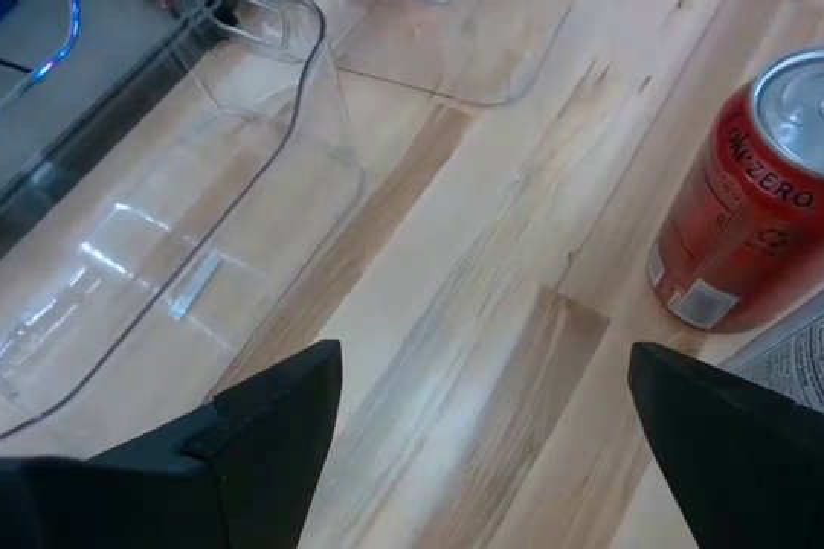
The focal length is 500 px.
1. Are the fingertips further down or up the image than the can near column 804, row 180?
Down
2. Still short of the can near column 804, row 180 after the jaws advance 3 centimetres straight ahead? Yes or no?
Yes
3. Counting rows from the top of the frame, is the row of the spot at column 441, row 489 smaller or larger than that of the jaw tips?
Larger
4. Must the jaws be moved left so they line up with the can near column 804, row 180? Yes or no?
No
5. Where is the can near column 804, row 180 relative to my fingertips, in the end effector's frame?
9.7 centimetres to the right, 3.3 centimetres up and 4.9 centimetres forward
